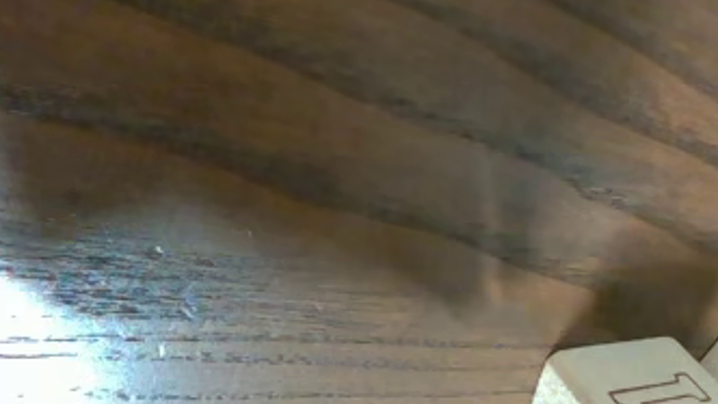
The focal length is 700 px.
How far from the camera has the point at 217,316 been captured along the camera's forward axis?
9.7cm

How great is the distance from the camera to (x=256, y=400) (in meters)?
0.106

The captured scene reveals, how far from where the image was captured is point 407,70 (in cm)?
8.7

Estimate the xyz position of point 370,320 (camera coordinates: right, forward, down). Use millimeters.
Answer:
(2, 105, 17)

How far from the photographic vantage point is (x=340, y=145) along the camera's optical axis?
0.089 metres

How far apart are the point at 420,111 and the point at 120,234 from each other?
0.038 meters

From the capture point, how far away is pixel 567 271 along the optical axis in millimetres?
112

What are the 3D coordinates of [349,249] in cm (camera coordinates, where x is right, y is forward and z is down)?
(-0.1, 9.7, 0.6)

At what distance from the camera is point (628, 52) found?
94 millimetres

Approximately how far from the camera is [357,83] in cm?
8.6

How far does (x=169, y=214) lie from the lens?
88mm

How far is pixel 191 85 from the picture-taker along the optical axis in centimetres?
8.1

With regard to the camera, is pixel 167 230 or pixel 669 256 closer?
pixel 167 230

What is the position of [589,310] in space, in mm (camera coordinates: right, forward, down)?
(40, 118, 19)

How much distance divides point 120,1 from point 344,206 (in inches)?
1.39

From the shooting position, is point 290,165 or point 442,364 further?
point 442,364

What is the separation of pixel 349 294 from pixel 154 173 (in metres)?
0.031

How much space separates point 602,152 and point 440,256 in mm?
29

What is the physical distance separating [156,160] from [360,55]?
2.6 centimetres

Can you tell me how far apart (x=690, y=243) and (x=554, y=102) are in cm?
4.4

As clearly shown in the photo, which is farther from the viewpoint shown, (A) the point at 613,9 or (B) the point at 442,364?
(B) the point at 442,364
